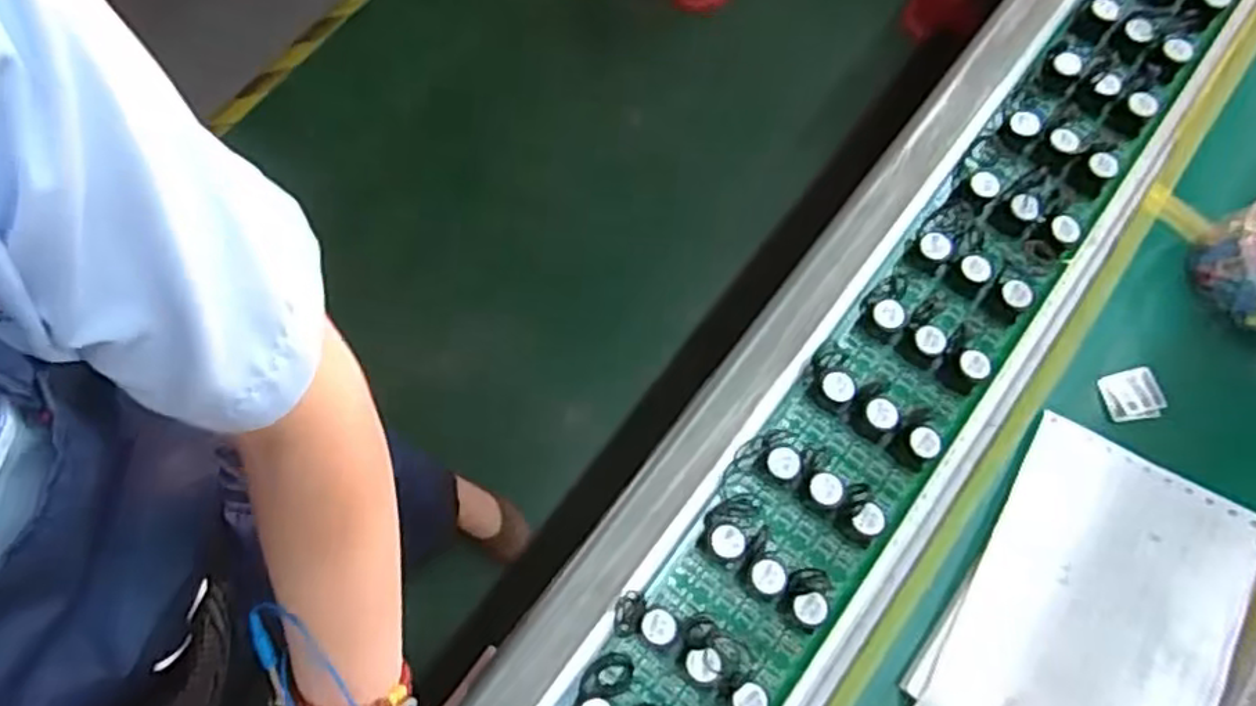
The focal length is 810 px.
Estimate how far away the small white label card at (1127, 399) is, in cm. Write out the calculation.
Opposite edges: (1101, 405), (1162, 389)
Physical size: about 4.4 cm
Apparent size = sqrt((1162 - 1101)^2 + (405 - 389)^2) = 63 px
Depth = focal length * physical size / apparent size = 810 * 4.4 / 63 = 56.6 cm
